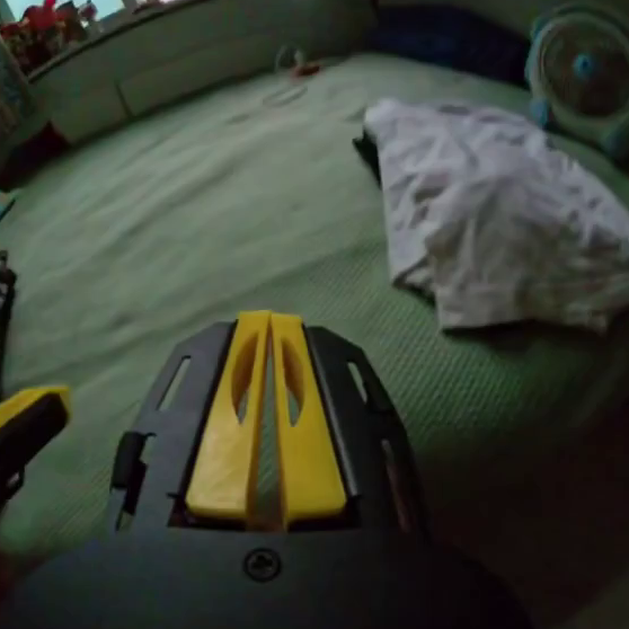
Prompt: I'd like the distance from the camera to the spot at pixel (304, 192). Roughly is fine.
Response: 48 centimeters.

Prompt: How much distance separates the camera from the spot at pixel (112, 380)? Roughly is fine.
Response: 33 centimeters.

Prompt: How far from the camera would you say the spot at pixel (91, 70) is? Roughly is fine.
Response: 109 centimeters.

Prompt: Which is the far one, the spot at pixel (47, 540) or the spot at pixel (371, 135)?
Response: The spot at pixel (371, 135).

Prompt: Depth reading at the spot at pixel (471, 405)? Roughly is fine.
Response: 26 centimeters.

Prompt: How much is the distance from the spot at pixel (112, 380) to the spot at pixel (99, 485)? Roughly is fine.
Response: 13 centimeters.

